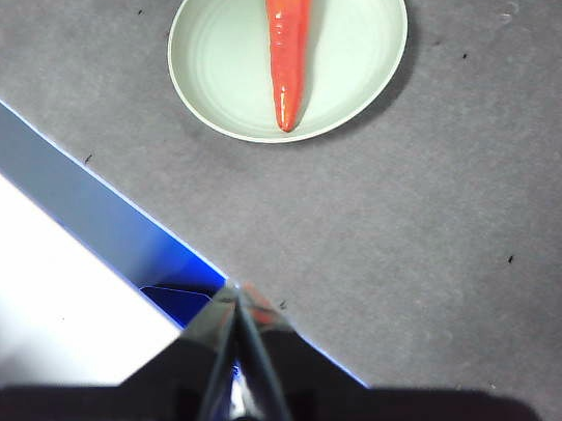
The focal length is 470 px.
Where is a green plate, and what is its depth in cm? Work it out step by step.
Position in the image: (355, 34)
Endpoints: (167, 54), (404, 47)
Apparent size = √((404 - 167)² + (54 - 47)²) = 237 px
True size ≈ 19.5 cm
Depth = focal length · true size / apparent size = 470 · 19.5 / 237 = 38.7 cm
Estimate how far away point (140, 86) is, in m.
0.433
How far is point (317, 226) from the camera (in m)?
0.359
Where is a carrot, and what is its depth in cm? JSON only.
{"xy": [289, 38], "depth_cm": 37.7}
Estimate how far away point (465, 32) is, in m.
0.380
